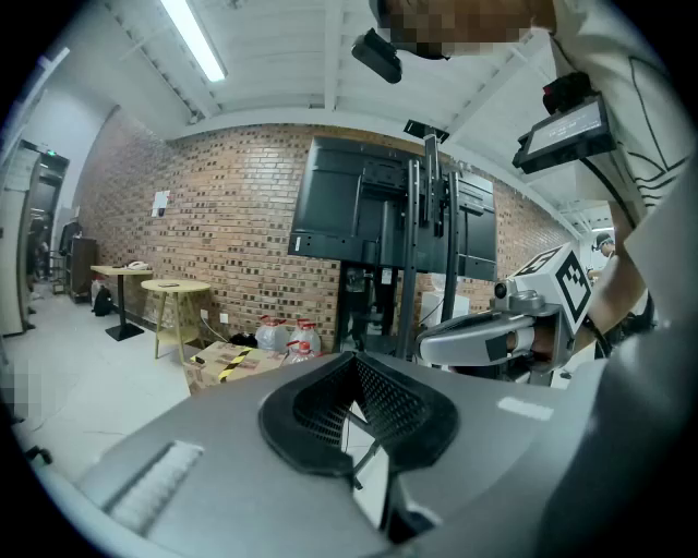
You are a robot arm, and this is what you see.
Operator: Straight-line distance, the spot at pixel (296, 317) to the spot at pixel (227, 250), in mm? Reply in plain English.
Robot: The distance of the spot at pixel (296, 317) from the spot at pixel (227, 250) is about 885 mm.
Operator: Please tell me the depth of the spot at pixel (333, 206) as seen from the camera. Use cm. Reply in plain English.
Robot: The camera is separated from the spot at pixel (333, 206) by 71.5 cm.
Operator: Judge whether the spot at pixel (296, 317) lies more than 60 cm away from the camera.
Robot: Yes.
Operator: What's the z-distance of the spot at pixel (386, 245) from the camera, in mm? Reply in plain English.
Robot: The spot at pixel (386, 245) lies at roughly 712 mm from the camera.
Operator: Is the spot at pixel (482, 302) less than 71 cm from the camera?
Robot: No.
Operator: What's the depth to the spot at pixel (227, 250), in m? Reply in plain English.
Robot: Relative to the camera, the spot at pixel (227, 250) sits at a depth of 1.283 m.
